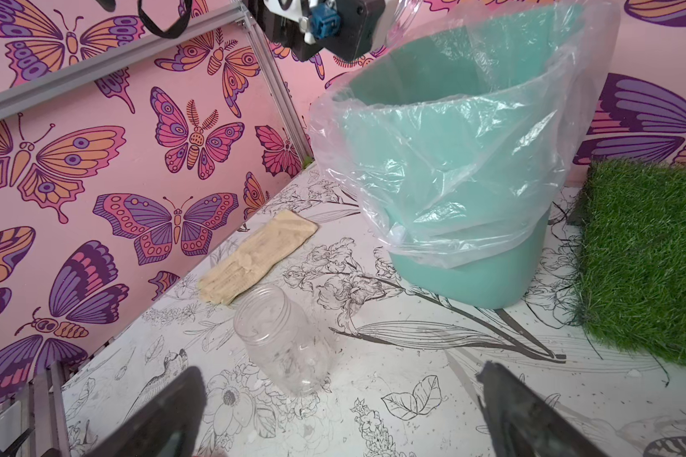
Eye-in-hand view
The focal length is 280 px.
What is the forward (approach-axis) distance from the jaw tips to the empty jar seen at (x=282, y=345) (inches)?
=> The empty jar seen at (x=282, y=345): 5.8 in.
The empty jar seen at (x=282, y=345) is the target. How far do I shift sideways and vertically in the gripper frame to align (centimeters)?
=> It's 6.4 cm left and 15.3 cm down in the gripper's frame.
